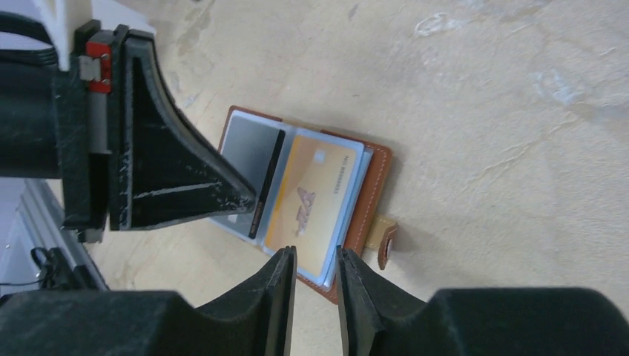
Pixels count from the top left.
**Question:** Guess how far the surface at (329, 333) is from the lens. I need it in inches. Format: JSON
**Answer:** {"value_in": 8.6}

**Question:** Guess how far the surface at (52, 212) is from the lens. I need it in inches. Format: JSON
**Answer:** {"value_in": 19.5}

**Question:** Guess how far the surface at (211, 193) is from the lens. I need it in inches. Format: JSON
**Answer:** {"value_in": 7.9}

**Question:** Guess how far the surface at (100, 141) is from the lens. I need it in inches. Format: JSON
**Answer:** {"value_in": 5.7}

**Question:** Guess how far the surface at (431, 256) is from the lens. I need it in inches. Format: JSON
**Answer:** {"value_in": 7.3}

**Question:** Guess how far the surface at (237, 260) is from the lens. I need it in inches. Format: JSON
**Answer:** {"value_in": 10.7}

